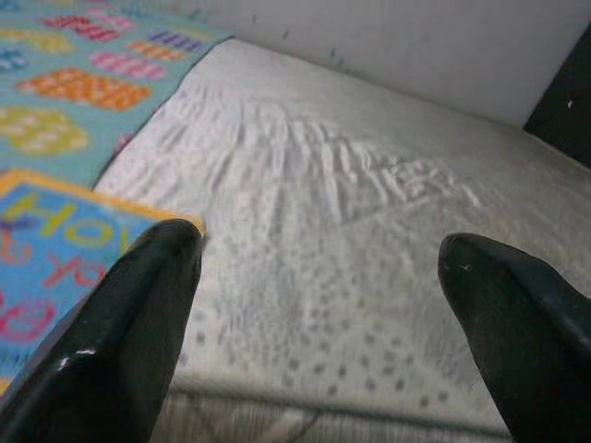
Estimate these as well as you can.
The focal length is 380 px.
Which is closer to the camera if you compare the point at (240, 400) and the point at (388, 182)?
point at (240, 400)

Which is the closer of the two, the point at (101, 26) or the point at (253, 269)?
point at (253, 269)

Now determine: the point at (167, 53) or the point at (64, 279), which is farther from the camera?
point at (167, 53)

